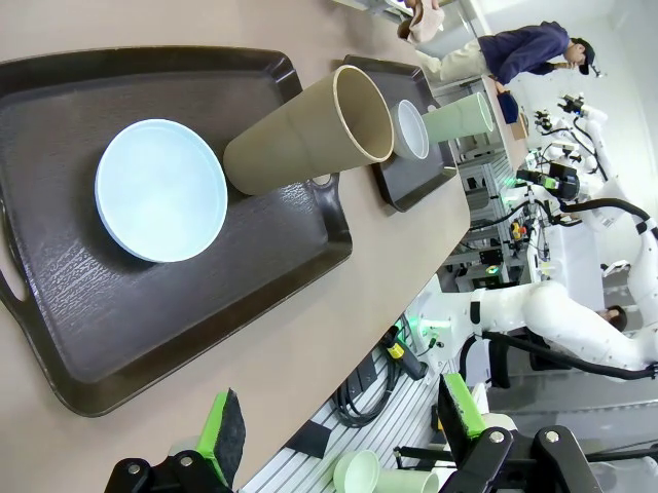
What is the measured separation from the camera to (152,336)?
307 millimetres

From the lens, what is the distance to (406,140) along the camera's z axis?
0.659 m

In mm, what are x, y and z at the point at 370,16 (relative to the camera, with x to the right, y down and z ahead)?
(125, -636, 855)

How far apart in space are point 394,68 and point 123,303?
779 mm

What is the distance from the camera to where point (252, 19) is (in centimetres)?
46.6

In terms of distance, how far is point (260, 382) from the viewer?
41.6 centimetres

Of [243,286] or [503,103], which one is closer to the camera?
[243,286]

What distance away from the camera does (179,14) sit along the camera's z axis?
1.167ft

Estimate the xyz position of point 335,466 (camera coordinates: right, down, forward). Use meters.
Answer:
(0.024, 0.440, 0.687)

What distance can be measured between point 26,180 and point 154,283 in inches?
5.88

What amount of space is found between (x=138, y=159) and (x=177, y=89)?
11.9cm

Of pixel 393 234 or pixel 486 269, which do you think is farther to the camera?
pixel 486 269

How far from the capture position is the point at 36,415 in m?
0.206

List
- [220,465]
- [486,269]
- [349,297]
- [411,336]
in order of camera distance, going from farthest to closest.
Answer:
1. [486,269]
2. [411,336]
3. [349,297]
4. [220,465]

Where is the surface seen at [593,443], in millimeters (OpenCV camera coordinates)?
(2010, 1409, 1997)

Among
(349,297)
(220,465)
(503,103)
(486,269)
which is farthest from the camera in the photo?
(486,269)

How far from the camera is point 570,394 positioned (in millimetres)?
2207

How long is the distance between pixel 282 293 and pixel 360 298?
8.67 inches

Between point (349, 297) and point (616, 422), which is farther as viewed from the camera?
point (616, 422)

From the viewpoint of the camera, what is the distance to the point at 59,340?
23.3cm

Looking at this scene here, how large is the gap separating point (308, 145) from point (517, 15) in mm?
3345

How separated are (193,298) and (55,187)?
0.559ft

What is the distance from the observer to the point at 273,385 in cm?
43.4
